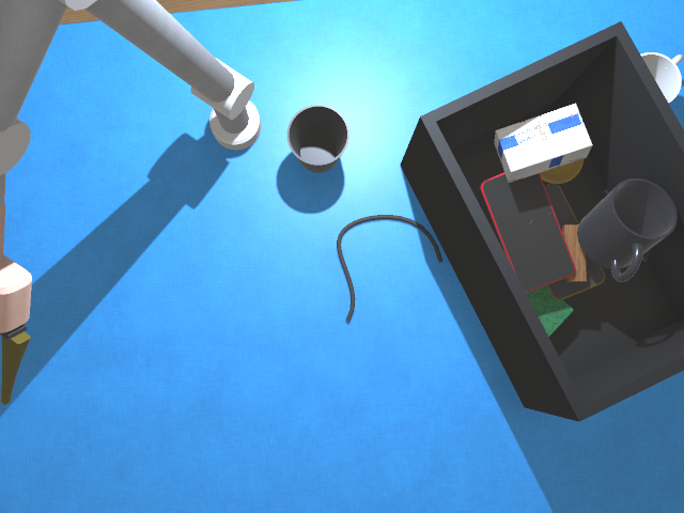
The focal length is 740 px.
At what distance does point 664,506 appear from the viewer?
1023mm

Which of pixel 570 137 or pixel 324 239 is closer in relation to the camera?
pixel 570 137

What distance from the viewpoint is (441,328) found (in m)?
1.046

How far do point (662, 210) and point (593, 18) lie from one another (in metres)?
0.345

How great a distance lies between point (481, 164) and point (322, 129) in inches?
9.19

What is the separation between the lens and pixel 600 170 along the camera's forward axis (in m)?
1.068

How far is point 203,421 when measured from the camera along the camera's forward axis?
1.020 metres

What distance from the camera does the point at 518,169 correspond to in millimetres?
911

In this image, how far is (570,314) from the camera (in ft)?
3.447

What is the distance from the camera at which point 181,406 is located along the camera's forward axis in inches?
40.21

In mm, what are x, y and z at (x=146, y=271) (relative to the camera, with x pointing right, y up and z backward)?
(-278, -22, -1045)

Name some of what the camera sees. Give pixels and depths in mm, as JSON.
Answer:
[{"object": "box", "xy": [542, 143], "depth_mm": 912}, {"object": "mug", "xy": [638, 214], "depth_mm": 967}, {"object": "phone", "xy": [528, 230], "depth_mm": 968}]

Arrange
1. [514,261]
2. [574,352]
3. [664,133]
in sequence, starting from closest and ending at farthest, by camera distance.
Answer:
[664,133] → [514,261] → [574,352]

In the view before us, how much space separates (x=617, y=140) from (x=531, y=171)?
0.454ft

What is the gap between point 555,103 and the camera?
1090 millimetres

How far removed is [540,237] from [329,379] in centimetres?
34.0

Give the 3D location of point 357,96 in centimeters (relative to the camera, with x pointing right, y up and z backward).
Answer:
(2.2, 23.3, -108.7)

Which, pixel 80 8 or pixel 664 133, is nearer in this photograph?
pixel 80 8
